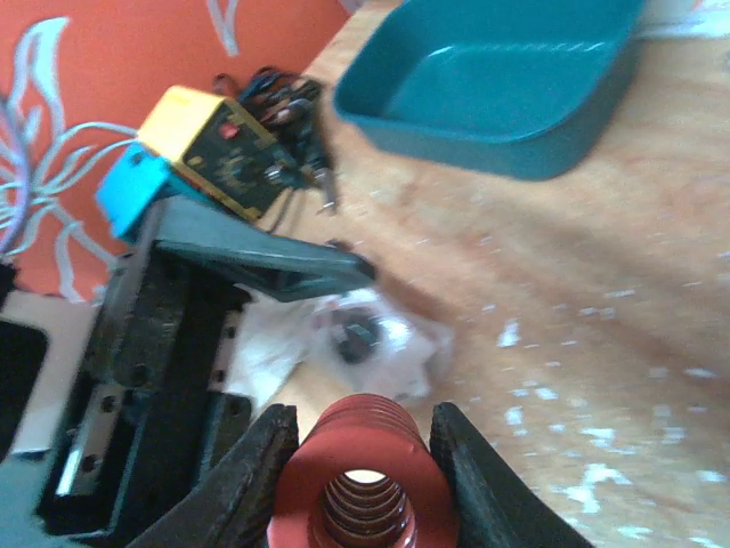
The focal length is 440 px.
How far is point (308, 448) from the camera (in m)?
0.079
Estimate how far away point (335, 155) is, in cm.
49.1
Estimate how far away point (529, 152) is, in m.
0.297
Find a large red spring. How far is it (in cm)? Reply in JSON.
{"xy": [327, 507], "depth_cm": 9.2}
